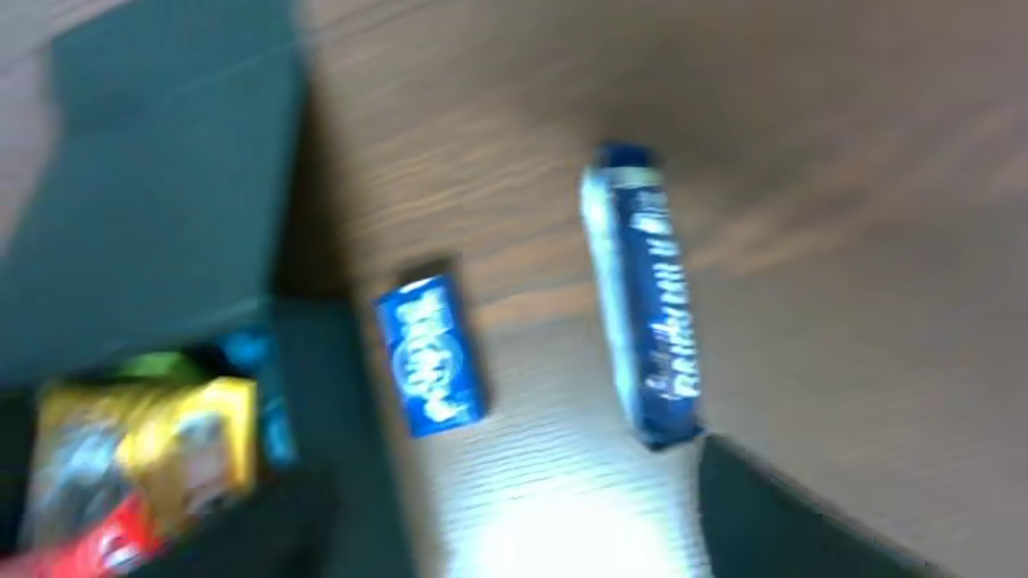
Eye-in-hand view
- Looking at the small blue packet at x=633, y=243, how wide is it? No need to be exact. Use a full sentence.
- From the image, the width of the small blue packet at x=633, y=243 is estimated at 43 mm.
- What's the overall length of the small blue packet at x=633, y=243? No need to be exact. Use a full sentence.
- Judging from the image, the small blue packet at x=633, y=243 is about 143 mm long.
